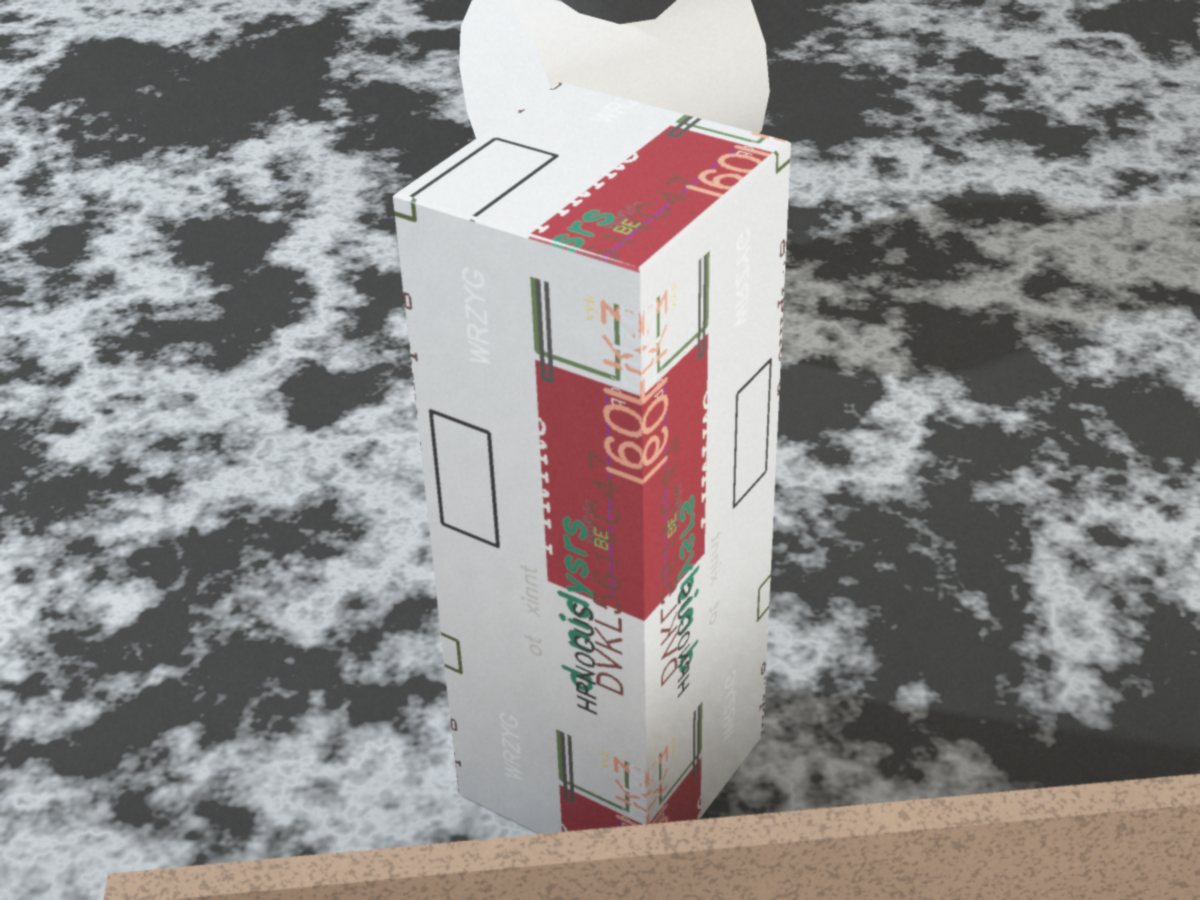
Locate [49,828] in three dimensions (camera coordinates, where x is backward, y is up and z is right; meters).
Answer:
(-0.519, -0.114, -0.166)

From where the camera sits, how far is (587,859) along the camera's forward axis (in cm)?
35.4

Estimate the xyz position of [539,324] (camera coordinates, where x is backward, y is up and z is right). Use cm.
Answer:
(-39.7, 2.9, -1.4)

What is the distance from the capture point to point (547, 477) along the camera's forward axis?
424 mm

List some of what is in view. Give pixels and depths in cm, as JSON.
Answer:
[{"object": "box", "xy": [599, 450], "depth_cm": 40.8}]

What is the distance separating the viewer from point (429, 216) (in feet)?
1.30

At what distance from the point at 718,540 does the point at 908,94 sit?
0.51 m

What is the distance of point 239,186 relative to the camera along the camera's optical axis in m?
0.84

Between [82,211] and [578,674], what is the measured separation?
0.47 m

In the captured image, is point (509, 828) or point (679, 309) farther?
point (509, 828)

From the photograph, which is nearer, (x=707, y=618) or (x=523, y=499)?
(x=523, y=499)

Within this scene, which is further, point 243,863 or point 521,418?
point 521,418

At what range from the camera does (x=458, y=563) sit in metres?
0.46

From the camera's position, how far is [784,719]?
1.797ft

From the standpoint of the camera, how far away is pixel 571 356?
39.6 centimetres

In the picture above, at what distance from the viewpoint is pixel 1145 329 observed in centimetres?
72.0

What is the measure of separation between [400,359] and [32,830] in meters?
0.26

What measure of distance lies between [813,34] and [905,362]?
0.33m
